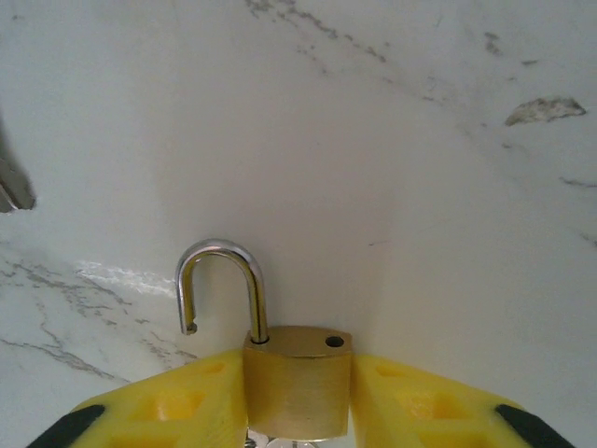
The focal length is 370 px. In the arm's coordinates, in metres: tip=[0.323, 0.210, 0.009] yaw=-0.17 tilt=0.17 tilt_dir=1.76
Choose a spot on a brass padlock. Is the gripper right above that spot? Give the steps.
Brass padlock: pixel (297, 382)
Where the gripper would land: (300, 368)
Offset right in the picture ≈ -0.001 m
Offset up in the picture ≈ 0.004 m
Picture right, in the arm's axes = (cos(yaw), sin(yaw)) = (cos(-0.17), sin(-0.17)) = (0.986, -0.169)
Picture up, in the arm's axes = (-sin(yaw), cos(yaw)) = (0.169, 0.986)
Move = offset right * picture right + offset up * picture up = -0.001 * (0.986, -0.169) + 0.004 * (0.169, 0.986) = (0.000, 0.004) m
Target = tip + move = (0.323, 0.210) + (0.000, 0.004) = (0.323, 0.214) m
Length of the move = sqrt(0.000^2 + 0.004^2) = 0.004 m
Lined up (within 0.02 m)? 0.004 < 0.02, so yes
